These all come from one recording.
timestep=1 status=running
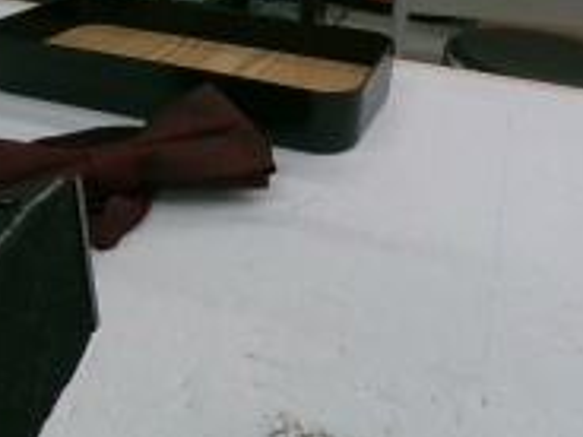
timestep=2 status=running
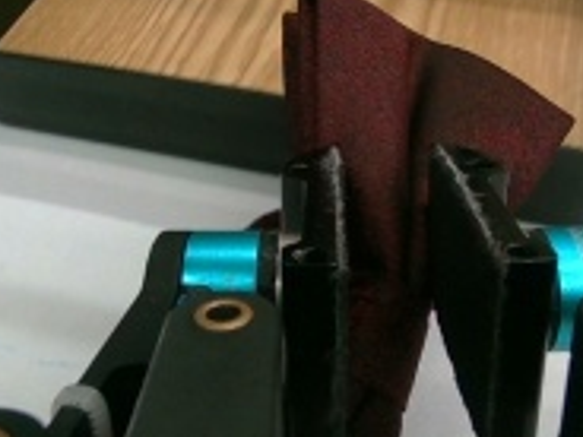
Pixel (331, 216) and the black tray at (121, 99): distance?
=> ~117 mm
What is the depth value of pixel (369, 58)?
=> ~117 mm
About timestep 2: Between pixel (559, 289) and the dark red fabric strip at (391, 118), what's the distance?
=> ~46 mm
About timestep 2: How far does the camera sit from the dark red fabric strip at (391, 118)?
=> ~113 mm
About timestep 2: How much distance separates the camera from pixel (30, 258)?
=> ~180 mm
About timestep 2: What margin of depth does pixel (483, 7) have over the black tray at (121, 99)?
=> ~39 mm
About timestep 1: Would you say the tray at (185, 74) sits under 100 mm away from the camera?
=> no
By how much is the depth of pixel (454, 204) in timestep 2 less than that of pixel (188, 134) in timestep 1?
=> 181 mm
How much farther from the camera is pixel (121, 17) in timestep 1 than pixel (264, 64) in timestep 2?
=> 204 mm
